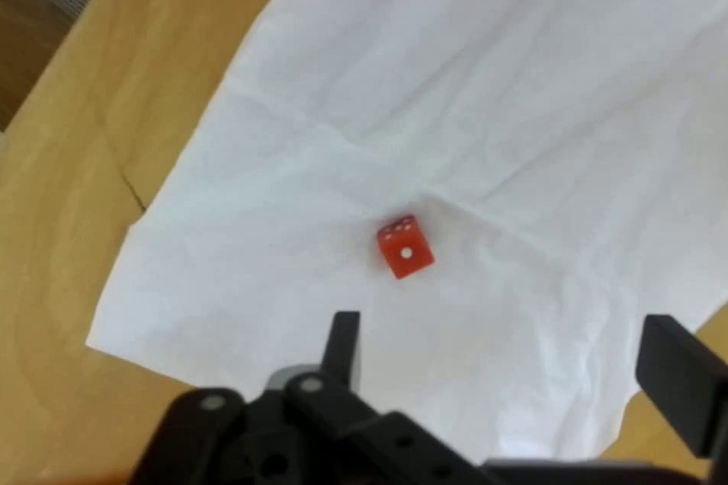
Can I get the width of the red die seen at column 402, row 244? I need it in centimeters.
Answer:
1.5 centimeters
